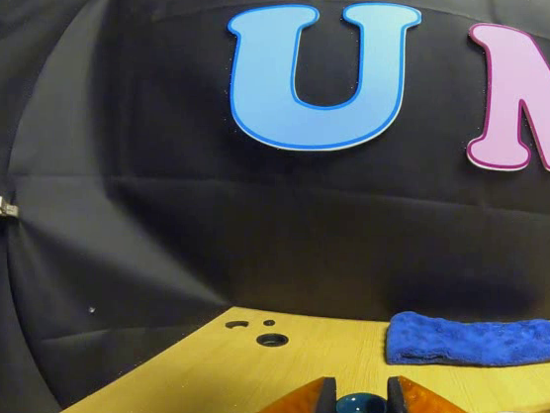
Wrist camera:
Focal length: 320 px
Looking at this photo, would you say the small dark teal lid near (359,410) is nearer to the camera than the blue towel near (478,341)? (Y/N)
Y.
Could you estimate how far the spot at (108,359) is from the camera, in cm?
Around 55.1 cm.
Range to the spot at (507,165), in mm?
Around 406 mm.
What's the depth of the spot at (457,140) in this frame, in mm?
Around 432 mm.
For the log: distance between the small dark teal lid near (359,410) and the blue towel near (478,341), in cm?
Around 43.5 cm.
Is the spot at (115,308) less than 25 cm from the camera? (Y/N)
N.
